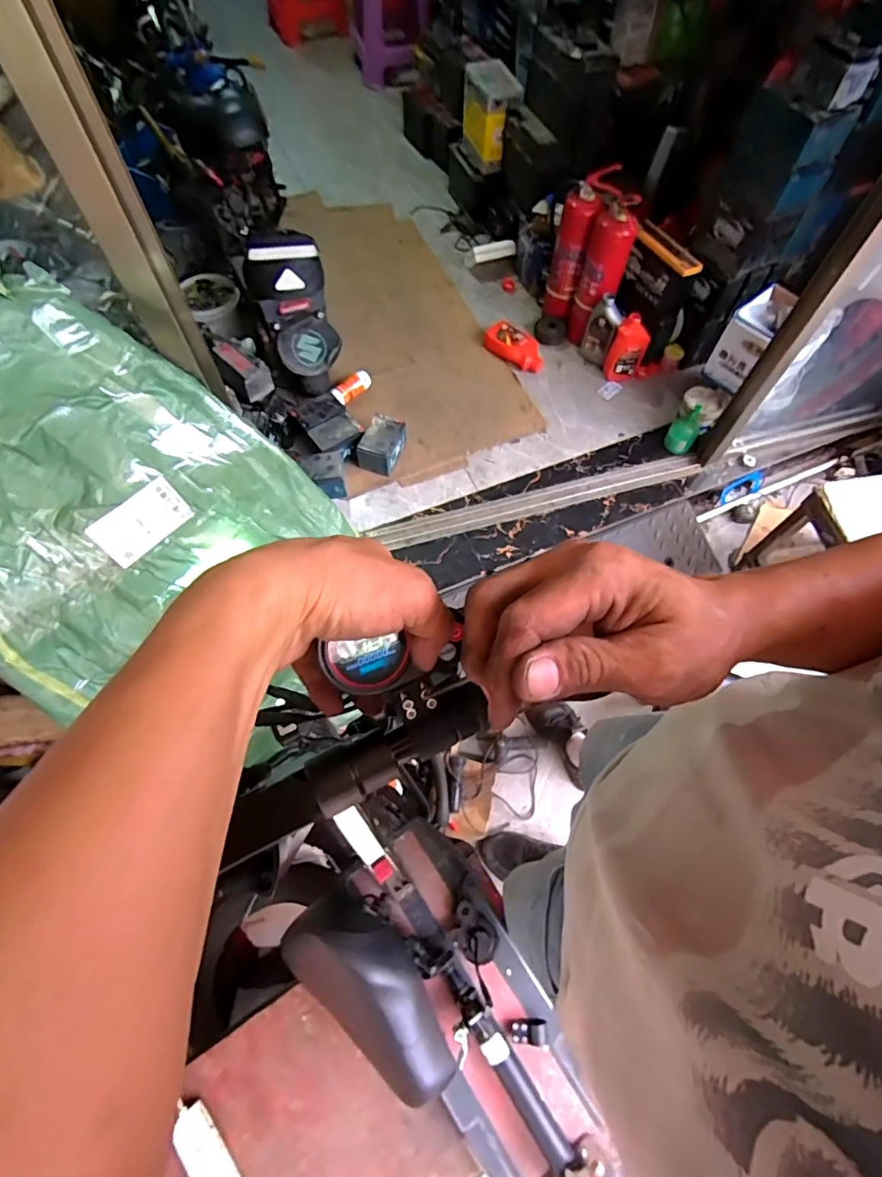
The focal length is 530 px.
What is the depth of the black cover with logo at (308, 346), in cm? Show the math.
Edges: (280, 361), (338, 334)
Actual size ≈ 18.6 cm
Size in the image = √((338 - 280)² + (361 - 334)²) = 64 px
Depth = focal length · actual size / size in the image = 530 · 18.6 / 64 = 154.0 cm
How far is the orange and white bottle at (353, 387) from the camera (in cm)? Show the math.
Edges: (335, 398), (369, 374)
Actual size ≈ 13.7 cm
Size in the image = √((369 - 335)² + (398 - 374)²) = 42 px
Depth = focal length · actual size / size in the image = 530 · 13.7 / 42 = 172.9 cm
